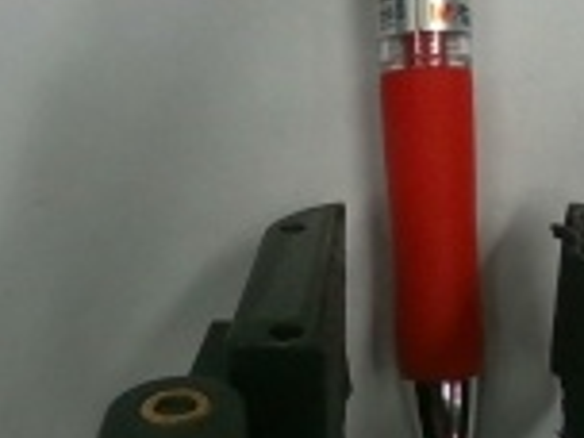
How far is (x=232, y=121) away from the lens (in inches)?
4.52

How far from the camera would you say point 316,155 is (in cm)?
11.4

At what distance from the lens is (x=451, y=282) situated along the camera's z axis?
0.336 ft

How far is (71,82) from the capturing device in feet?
0.385

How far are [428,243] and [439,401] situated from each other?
0.067 feet

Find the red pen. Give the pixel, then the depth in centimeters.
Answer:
[432, 147], 10.1 centimeters

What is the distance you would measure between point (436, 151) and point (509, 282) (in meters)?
0.023

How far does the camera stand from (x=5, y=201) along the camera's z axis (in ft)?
0.391

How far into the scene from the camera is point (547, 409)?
11.1cm

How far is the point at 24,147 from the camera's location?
11.8cm

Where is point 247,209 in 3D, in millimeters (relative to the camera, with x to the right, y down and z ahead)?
(-6, -1, 115)

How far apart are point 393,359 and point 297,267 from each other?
3.6 centimetres

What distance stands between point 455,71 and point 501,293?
31 millimetres

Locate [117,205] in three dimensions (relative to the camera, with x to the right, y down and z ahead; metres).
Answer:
(-0.023, -0.002, 0.117)

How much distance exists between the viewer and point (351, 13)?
0.368 feet
